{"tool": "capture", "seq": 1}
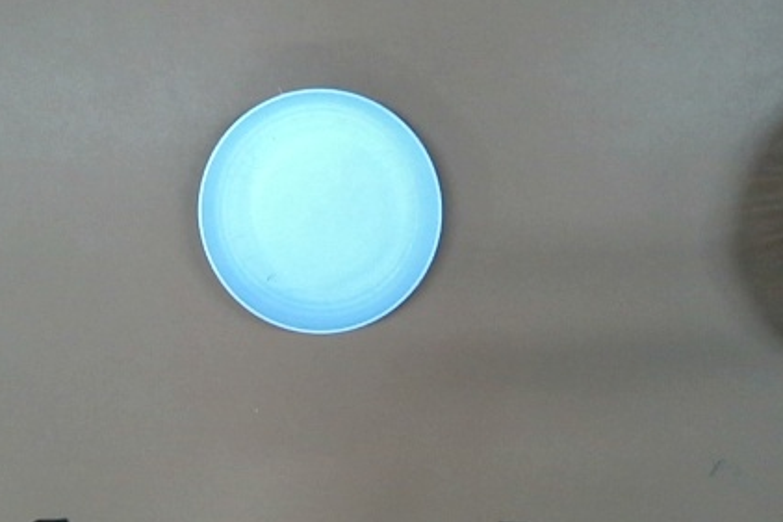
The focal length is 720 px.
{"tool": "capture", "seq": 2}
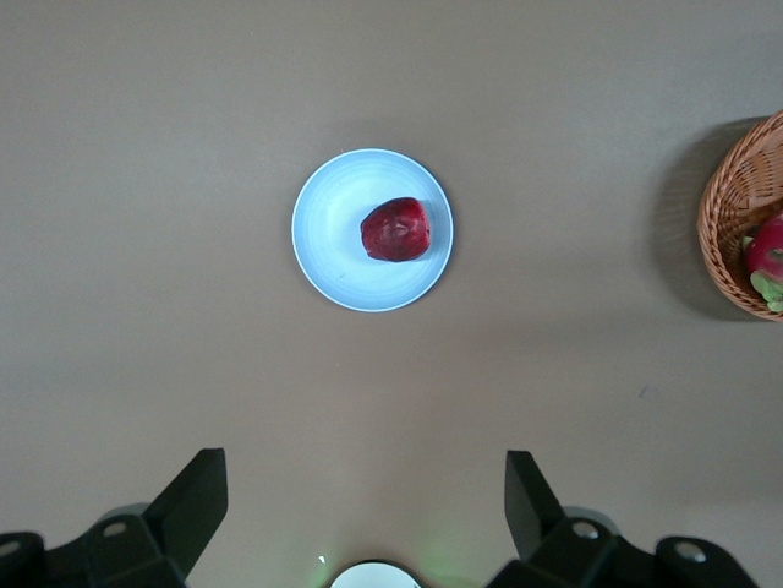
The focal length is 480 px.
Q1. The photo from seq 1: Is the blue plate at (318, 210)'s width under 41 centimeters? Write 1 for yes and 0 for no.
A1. 1

